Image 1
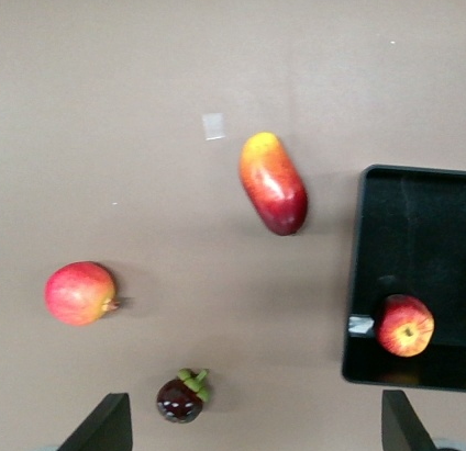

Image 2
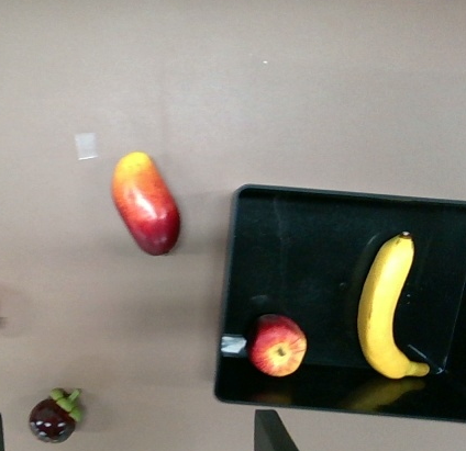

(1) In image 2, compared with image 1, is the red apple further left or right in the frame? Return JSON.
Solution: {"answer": "left"}
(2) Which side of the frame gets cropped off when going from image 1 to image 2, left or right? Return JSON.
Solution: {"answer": "left"}
